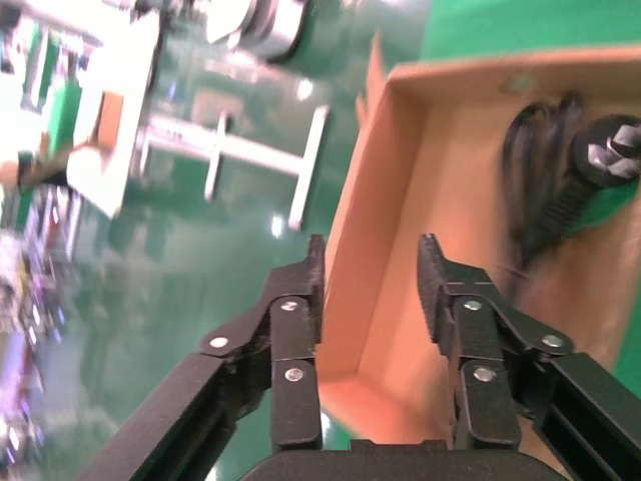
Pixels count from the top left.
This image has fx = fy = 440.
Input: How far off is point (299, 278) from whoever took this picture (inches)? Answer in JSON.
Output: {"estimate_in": 5.4}
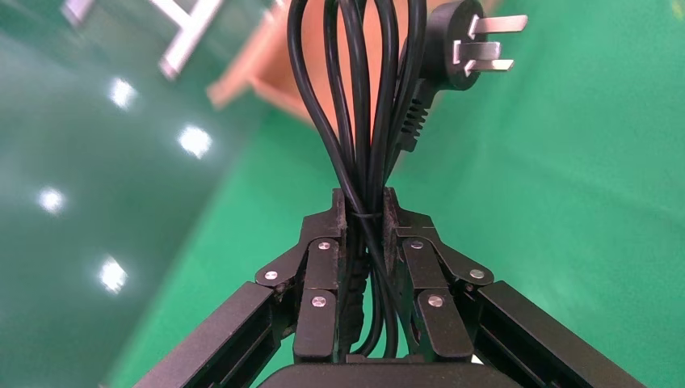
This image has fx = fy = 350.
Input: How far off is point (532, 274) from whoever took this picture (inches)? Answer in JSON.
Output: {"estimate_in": 12.8}
